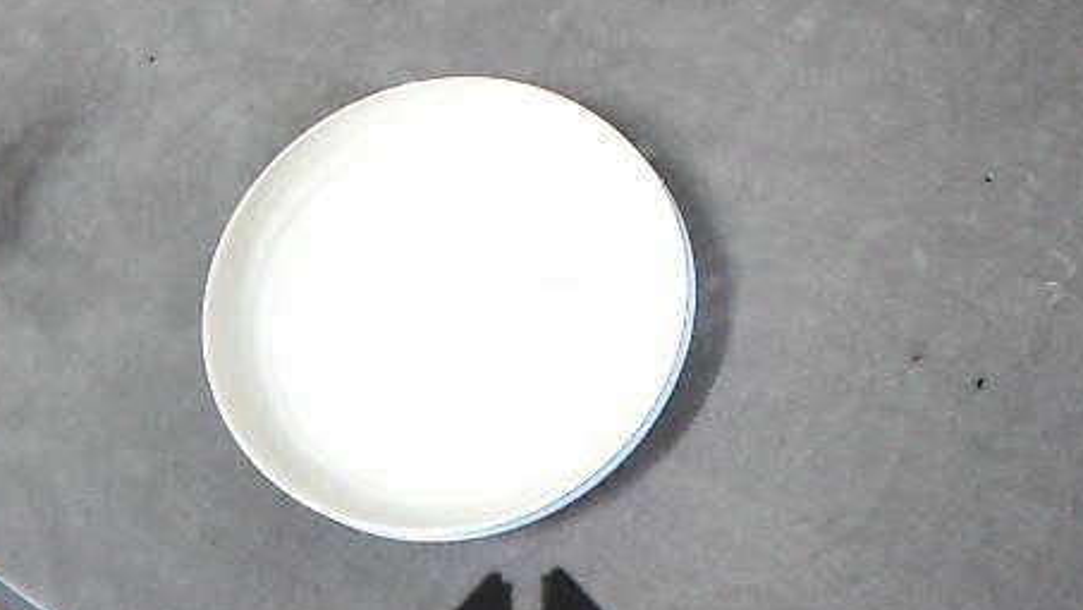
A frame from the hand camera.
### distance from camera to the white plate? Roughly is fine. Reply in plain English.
It's roughly 47 centimetres from the lens.

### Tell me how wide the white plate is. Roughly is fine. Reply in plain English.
I'd put it at 20 centimetres.

